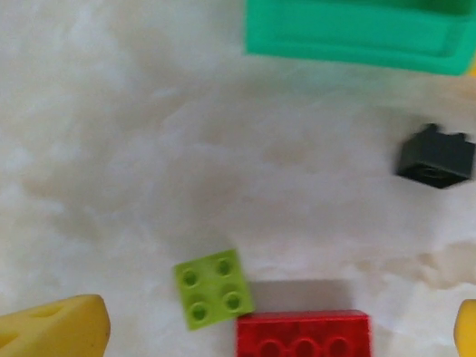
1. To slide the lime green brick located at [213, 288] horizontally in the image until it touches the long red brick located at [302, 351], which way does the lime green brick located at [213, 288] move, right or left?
right
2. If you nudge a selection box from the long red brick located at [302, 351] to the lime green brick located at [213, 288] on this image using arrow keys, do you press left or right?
left
